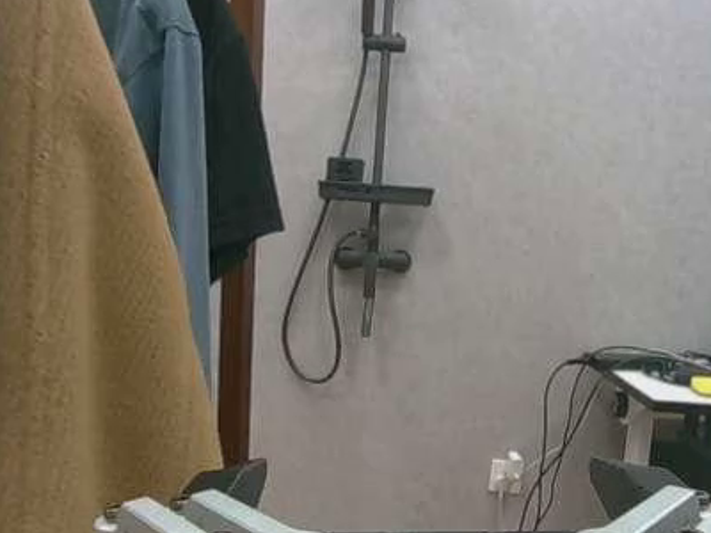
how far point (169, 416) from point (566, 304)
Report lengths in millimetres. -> 1567 millimetres
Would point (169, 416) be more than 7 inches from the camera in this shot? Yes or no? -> Yes
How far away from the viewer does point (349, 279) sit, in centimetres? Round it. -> 184 centimetres
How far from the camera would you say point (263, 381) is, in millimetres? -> 1872 millimetres
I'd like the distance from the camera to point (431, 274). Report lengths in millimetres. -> 1834 millimetres
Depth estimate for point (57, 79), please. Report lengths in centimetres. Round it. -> 37 centimetres
